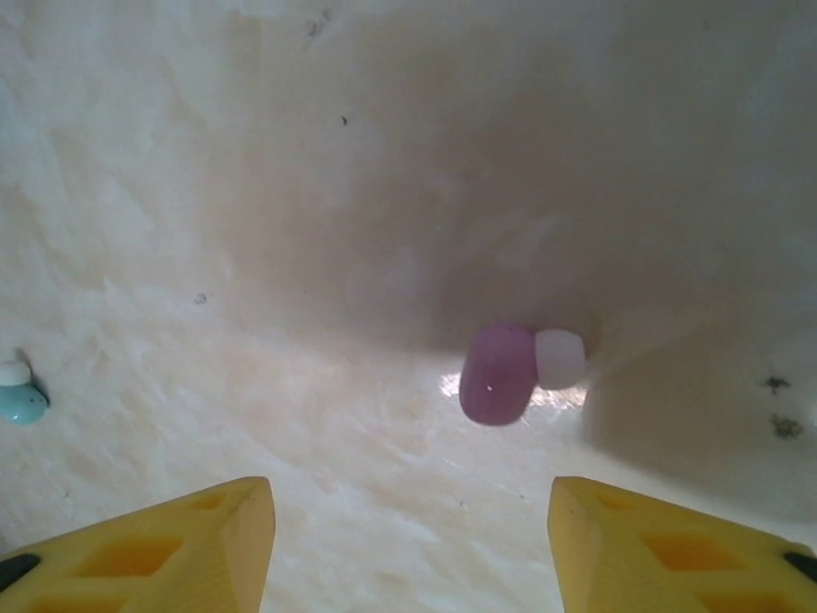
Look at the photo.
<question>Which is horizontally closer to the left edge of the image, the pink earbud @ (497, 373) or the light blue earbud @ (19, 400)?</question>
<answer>the light blue earbud</answer>
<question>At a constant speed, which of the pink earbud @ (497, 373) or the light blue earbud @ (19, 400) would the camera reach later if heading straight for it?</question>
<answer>the light blue earbud</answer>
